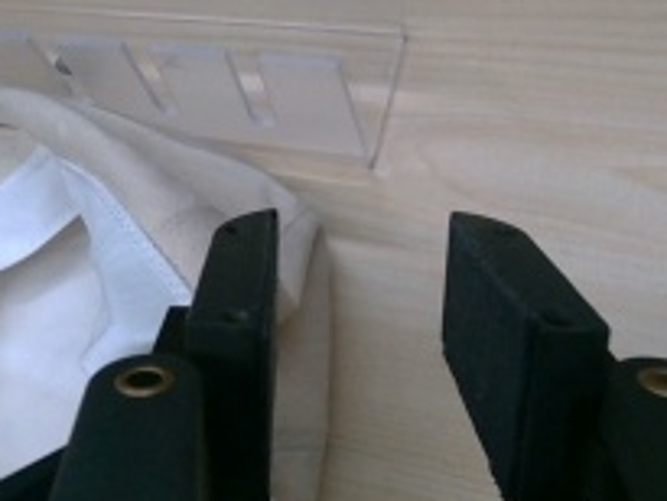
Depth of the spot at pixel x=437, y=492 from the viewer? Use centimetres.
Approximately 22.5 centimetres.

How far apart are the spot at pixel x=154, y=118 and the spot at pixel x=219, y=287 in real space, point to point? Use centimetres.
It's about 20.1 centimetres.

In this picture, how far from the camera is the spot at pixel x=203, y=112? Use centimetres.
Close to 26.0 centimetres.

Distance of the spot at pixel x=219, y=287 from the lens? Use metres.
Maybe 0.086 metres.

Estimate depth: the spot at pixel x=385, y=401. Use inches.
About 9.3 inches.

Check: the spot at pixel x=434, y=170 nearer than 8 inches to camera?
No

